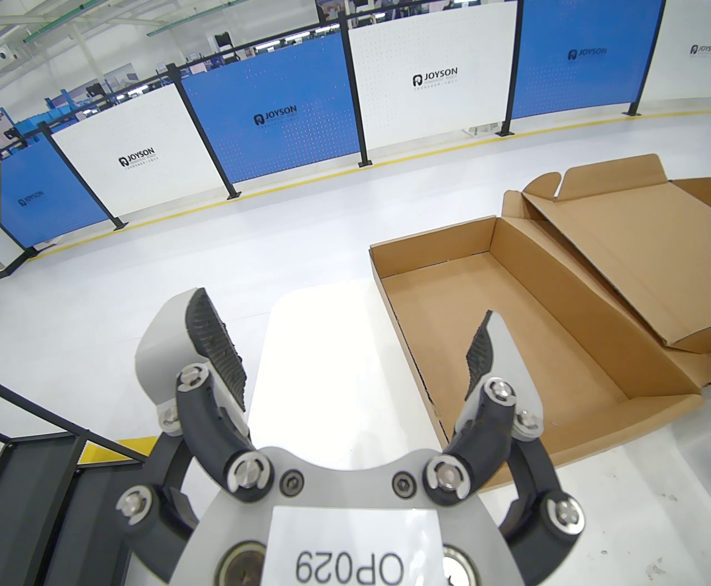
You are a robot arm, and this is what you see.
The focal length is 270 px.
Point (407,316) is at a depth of 374 mm.
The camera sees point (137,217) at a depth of 2626 mm.
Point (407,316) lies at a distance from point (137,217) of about 3264 mm.
